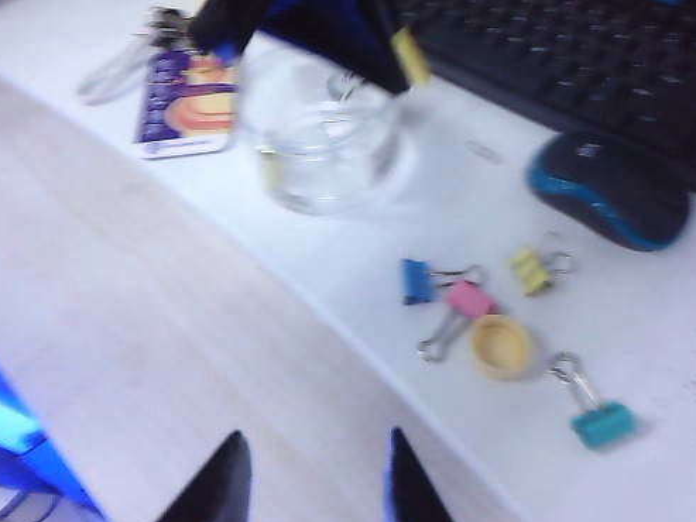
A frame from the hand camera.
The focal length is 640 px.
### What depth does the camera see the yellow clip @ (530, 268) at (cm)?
Its depth is about 36.7 centimeters.

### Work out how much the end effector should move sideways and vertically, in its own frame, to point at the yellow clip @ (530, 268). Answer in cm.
Move the gripper 8.9 centimeters to the right and 14.9 centimeters down.

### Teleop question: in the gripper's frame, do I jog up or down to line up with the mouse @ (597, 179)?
In the gripper frame, the vertical direction toward the mouse @ (597, 179) is down.

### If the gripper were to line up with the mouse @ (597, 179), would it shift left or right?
Right, that's it.

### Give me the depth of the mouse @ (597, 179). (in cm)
Roughly 37.1 centimeters.

